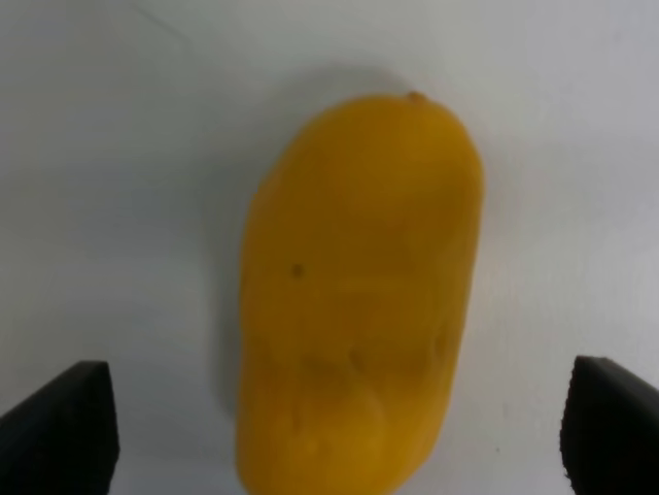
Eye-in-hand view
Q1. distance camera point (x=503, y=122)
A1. 16.6 cm.

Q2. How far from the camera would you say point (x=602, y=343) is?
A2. 17.4 cm.

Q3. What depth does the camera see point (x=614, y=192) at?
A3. 16.7 cm.

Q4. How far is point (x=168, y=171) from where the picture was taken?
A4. 18.6 cm.

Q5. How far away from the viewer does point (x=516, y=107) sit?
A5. 16.5 cm.

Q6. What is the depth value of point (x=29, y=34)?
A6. 17.8 cm.

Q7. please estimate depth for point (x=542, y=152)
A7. 16.7 cm.

